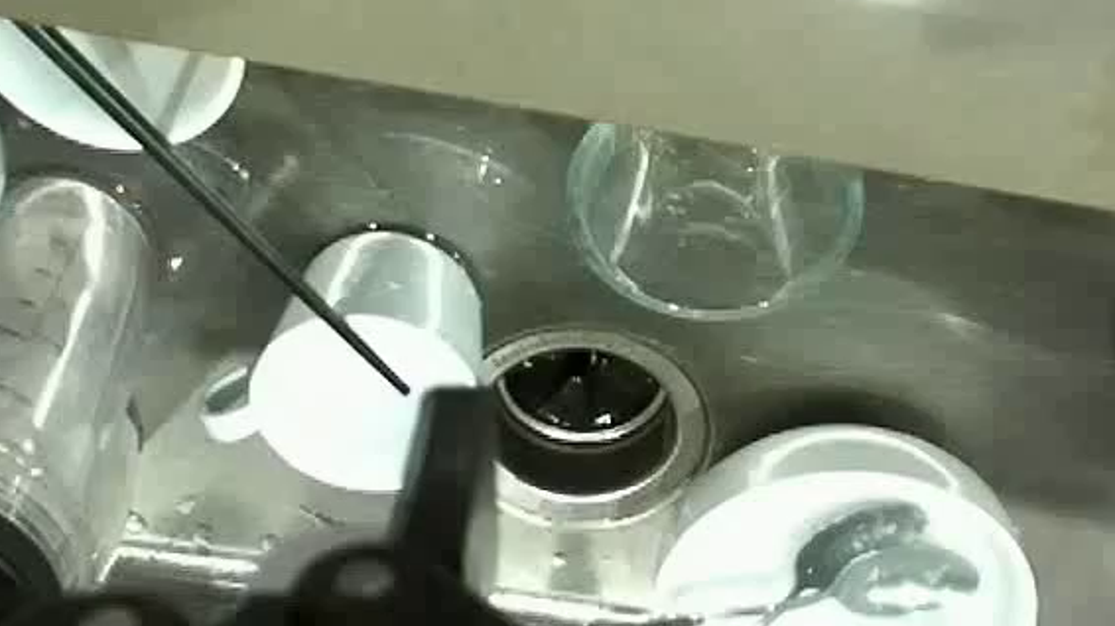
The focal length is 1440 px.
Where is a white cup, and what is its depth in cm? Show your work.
Pixel: (304, 398)
Edges: (285, 462), (443, 248)
Apparent span = √((443 - 285)² + (462 - 248)²) = 266 px
Physical span ≈ 10.4 cm
Depth = focal length × physical span / apparent span = 1440 × 10.4 / 266 = 56.3 cm
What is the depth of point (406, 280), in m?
0.55
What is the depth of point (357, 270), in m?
0.55
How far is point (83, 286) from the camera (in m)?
0.52
